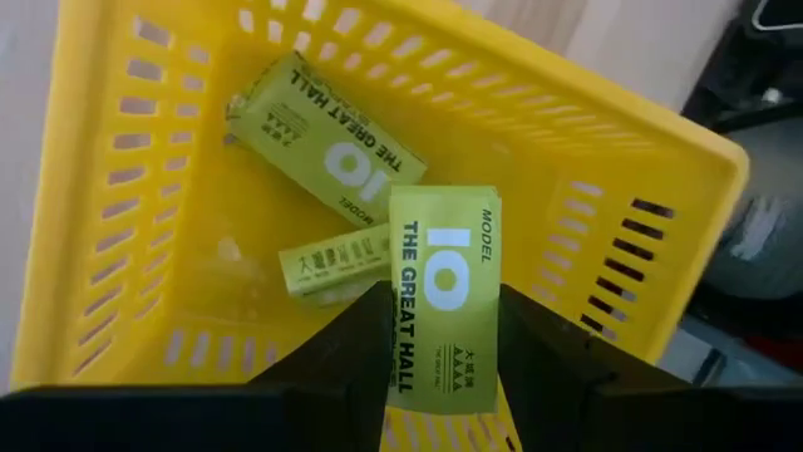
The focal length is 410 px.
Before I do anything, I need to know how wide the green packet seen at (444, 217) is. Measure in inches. The green packet seen at (444, 217): about 0.9 inches.
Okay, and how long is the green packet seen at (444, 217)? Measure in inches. I make the green packet seen at (444, 217) about 2.1 inches.
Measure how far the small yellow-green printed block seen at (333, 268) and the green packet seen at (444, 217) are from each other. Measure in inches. The distance is about 1.6 inches.
